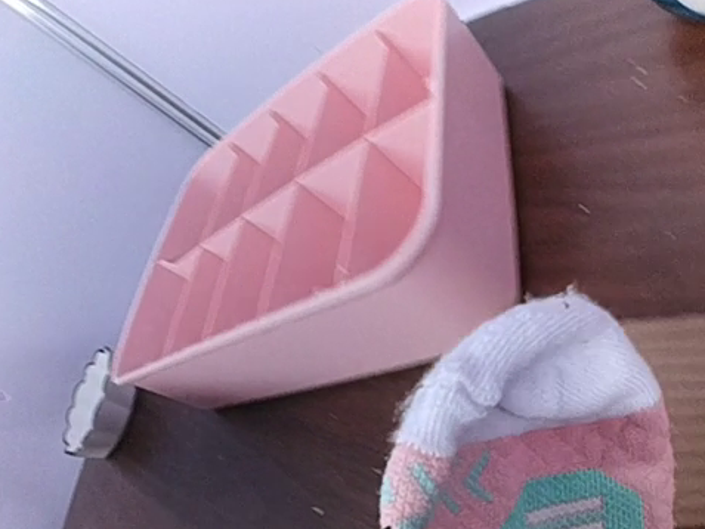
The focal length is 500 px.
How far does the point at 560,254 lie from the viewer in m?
0.23

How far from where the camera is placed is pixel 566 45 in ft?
0.99

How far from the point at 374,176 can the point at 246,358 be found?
11.9 centimetres

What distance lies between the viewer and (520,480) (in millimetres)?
99

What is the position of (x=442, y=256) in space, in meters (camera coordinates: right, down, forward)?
(0.033, -0.003, 0.180)

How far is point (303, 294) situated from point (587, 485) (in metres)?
0.21

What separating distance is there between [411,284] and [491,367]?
9.2 centimetres

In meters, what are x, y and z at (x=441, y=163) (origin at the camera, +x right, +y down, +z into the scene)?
(0.033, -0.039, 0.186)

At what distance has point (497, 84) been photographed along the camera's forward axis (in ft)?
1.00

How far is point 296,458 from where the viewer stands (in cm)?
28.7

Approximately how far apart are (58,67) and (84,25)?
77mm

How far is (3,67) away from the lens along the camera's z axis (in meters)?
0.60

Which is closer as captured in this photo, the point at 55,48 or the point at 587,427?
the point at 587,427

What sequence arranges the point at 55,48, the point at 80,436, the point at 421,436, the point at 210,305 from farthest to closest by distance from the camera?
the point at 55,48, the point at 80,436, the point at 210,305, the point at 421,436

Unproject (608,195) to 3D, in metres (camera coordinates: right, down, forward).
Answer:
(0.124, -0.035, 0.221)

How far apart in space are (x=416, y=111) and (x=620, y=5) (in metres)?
0.19

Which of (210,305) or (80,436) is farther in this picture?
(80,436)

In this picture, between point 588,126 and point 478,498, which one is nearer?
point 478,498

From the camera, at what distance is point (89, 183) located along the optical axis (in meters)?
0.68

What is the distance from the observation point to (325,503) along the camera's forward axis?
251 mm

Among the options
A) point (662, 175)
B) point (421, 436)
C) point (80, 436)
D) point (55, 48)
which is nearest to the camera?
point (421, 436)

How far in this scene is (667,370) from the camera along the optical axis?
0.16 metres

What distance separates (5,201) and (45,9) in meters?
0.31
